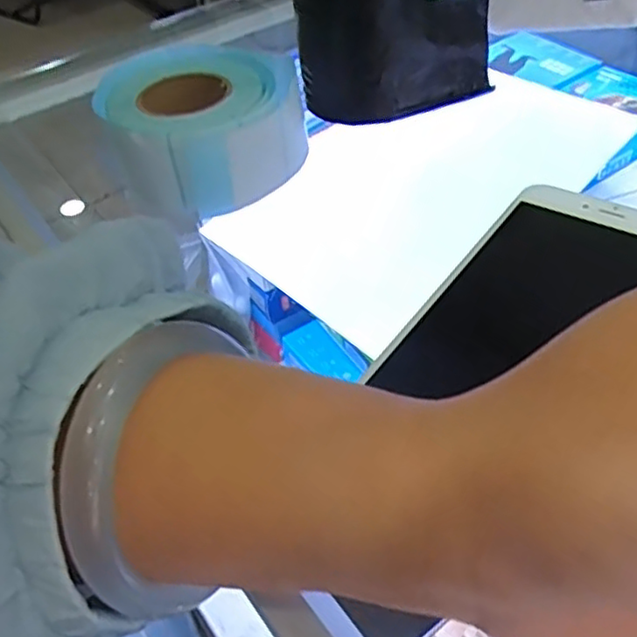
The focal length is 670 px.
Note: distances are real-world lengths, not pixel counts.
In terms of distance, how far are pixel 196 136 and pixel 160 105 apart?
0.137 feet

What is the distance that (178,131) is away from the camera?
0.28 metres

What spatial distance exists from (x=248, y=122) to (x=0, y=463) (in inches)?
7.45

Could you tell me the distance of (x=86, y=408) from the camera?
0.473 feet

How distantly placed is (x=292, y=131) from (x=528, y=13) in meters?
0.19

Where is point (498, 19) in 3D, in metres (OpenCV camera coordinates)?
(0.109, -0.181, 0.405)

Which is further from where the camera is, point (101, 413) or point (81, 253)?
point (81, 253)

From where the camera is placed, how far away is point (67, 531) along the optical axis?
14.0 cm

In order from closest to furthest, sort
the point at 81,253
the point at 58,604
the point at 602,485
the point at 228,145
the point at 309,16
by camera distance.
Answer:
the point at 602,485 → the point at 58,604 → the point at 81,253 → the point at 228,145 → the point at 309,16

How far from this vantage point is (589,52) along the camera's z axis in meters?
0.66

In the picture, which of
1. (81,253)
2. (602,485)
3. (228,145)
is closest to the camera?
(602,485)

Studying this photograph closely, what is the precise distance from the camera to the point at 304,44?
1.134 ft

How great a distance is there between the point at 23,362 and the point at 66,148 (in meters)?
0.40

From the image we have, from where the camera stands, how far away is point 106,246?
176 mm

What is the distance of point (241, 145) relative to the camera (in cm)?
28.6

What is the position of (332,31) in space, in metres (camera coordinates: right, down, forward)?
(0.007, -0.141, 0.330)

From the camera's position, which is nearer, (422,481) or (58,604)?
(422,481)

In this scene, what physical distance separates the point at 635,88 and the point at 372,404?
1.935 ft

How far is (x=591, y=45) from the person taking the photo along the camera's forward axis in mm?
661

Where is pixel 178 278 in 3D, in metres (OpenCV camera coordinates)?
(-0.043, -0.012, 0.205)

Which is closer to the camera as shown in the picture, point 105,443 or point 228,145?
point 105,443

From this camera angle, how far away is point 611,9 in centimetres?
39.7
